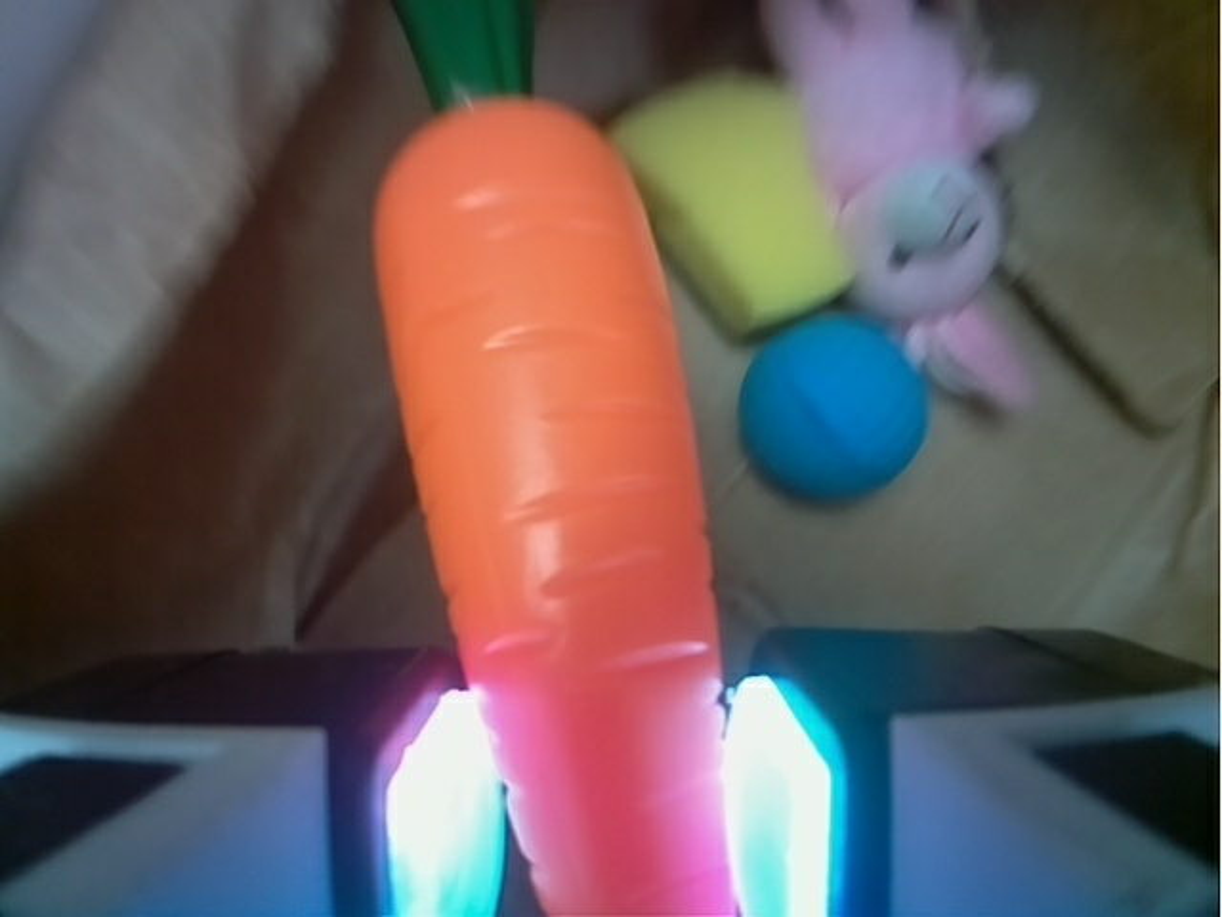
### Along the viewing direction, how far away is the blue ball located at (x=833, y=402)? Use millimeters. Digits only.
128

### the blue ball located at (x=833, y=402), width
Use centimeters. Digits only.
3.9

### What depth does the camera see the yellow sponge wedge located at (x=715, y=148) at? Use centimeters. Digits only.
13.5

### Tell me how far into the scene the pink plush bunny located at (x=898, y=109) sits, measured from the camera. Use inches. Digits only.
5.0

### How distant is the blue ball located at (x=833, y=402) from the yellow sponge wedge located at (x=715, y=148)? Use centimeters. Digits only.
6.1

